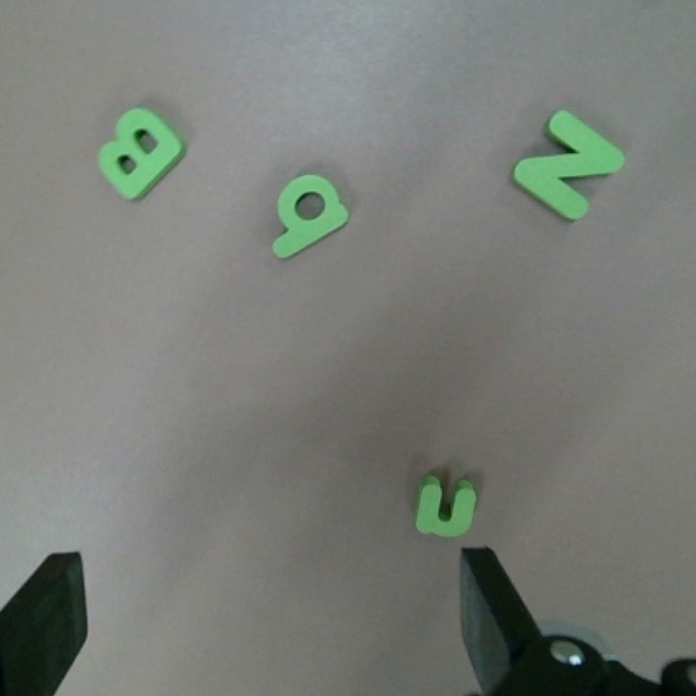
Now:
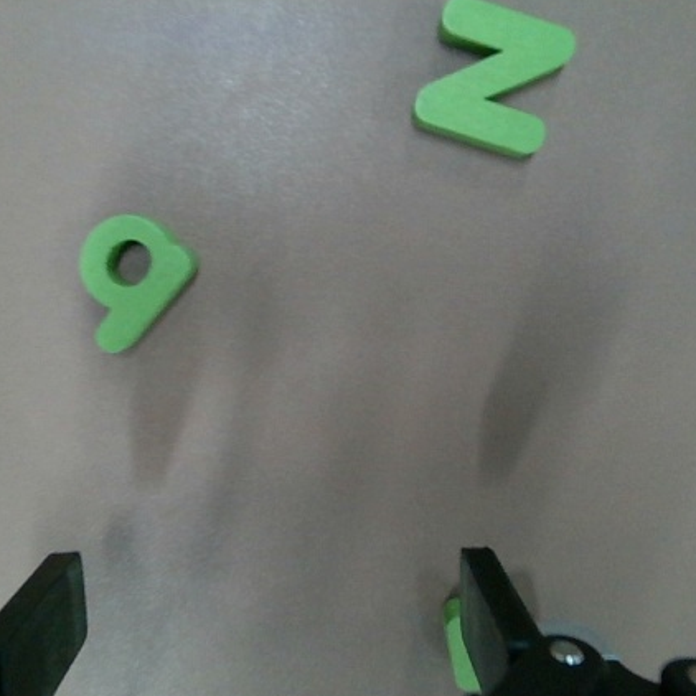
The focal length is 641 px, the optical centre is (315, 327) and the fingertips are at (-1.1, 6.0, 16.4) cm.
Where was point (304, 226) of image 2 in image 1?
[421, 218]
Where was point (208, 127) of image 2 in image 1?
[382, 138]
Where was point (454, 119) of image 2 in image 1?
[535, 184]
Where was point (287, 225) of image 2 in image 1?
[411, 214]
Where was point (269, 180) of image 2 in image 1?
[409, 183]
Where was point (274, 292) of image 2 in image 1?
[391, 252]
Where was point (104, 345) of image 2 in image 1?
[275, 250]
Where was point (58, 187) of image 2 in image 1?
[279, 143]
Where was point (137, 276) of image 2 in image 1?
[310, 215]
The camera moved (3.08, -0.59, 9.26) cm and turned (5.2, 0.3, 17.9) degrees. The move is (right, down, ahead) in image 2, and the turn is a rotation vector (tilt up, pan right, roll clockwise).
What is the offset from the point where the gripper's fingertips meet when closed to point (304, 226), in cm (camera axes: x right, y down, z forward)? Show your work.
Same point in image 1: (421, 218)
Lens distortion: small
With the camera's turn undone = (421, 218) rotated by (-5.2, -0.3, -17.9) degrees = (387, 250)
Disparity in x = 387 - 304 = 83 px
Pixels from centre = 387 - 315 = 72 px
Depth = (focal length * move right - pixels from centre * move ahead) / disparity = (641 * 3.08 - 72 * 9.26) / 83 = (1974.28 - 666.72) / 83 = 1307.56 / 83 = 15.8 cm
Right of the camera = (x - centre x) * depth / focal length = (304 - 315) * 15.8 / 641 = -0.3 cm
Down from the camera = (y - centre y) * depth / focal length = (226 - 327) * 15.8 / 641 = -2.5 cm
From the fingertips = (right, down, depth) - fingertips = (-0.3, -2.5, 15.8) - (-1.1, 6.0, 16.4) = (0.8, -8.5, -0.6) cm
Between the fingers? no
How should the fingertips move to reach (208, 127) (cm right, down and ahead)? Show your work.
Same point in image 1: (382, 138)
Lens distortion: small
With the camera's turn undone = (382, 138) rotated by (-5.2, -0.3, -17.9) degrees = (326, 188)
Disparity in x = 326 - 208 = 118 px
Pixels from centre = 326 - 315 = 11 px
Depth = (focal length * move right - pixels from centre * move ahead) / disparity = (641 * 3.08 - 11 * 9.26) / 118 = (1974.28 - 101.86) / 118 = 1872.42 / 118 = 15.9 cm
Right of the camera = (x - centre x) * depth / focal length = (208 - 315) * 15.9 / 641 = -2.7 cm
Down from the camera = (y - centre y) * depth / focal length = (127 - 327) * 15.9 / 641 = -5.0 cm
From the fingertips = (right, down, depth) - fingertips = (-2.7, -5.0, 15.9) - (-1.1, 6.0, 16.4) = (-1.6, -11.0, -0.5) cm
Between the fingers? no
